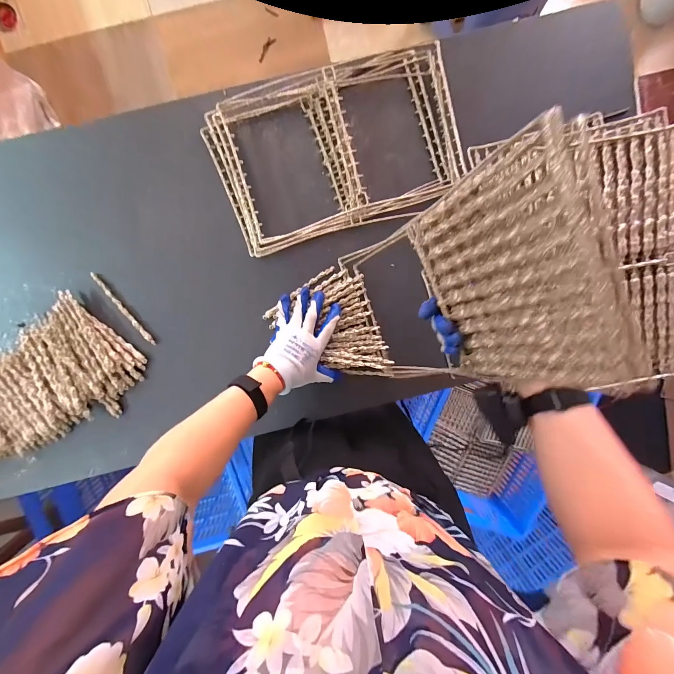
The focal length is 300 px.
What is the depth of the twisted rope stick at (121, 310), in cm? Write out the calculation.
Edge pixels: (91, 272), (154, 345)
Physical span: about 17.1 cm
Apparent span = sqrt((154 - 91)^2 + (345 - 272)^2) = 96 px
Depth = focal length * physical span / apparent span = 300 * 17.1 / 96 = 53.4 cm
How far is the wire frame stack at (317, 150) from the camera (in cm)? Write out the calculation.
Edge pixels: (220, 178), (454, 113)
Physical span: about 40.4 cm
Apparent span = sqrt((454 - 220)^2 + (178 - 113)^2) = 243 px
Depth = focal length * physical span / apparent span = 300 * 40.4 / 243 = 49.9 cm
